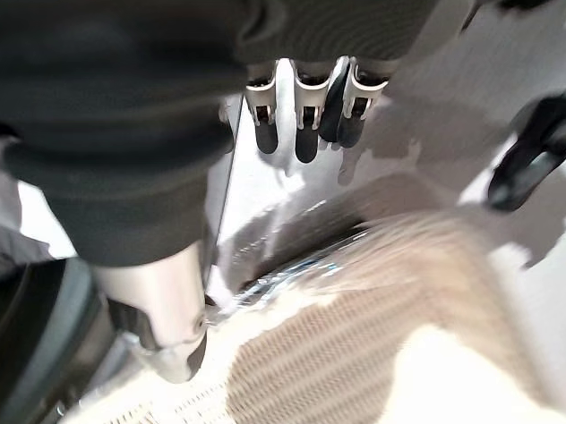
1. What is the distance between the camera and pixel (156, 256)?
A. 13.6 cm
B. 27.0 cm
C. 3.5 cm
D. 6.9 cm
D
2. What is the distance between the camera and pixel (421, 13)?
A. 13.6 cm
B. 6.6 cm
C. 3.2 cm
B
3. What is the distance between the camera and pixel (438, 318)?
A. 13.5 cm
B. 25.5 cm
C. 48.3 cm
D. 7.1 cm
B
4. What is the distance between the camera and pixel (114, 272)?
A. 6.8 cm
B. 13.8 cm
A
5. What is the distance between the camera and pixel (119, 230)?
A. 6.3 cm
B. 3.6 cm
A
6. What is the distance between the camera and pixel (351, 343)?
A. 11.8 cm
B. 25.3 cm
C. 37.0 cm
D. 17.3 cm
B
